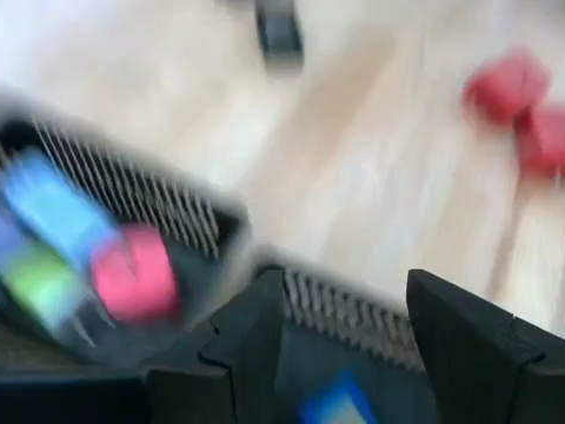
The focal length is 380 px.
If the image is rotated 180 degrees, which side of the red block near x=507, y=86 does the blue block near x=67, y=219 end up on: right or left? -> Right
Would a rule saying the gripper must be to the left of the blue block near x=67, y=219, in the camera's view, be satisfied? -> No
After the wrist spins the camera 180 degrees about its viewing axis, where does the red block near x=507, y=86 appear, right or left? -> Left
